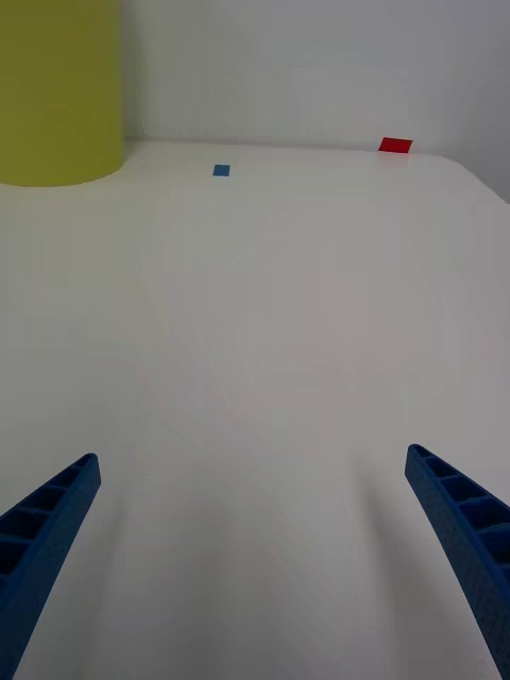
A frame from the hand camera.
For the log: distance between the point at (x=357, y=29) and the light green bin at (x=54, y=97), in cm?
I get 36.6 centimeters.

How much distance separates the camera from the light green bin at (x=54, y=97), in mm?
Approximately 385 millimeters.

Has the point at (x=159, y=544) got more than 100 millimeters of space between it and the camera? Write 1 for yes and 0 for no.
1

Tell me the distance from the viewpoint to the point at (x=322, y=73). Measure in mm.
Roughly 531 millimeters.

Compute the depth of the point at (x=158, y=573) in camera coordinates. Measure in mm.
Its depth is about 160 millimeters.

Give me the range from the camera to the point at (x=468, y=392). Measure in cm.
Around 24.4 centimeters.

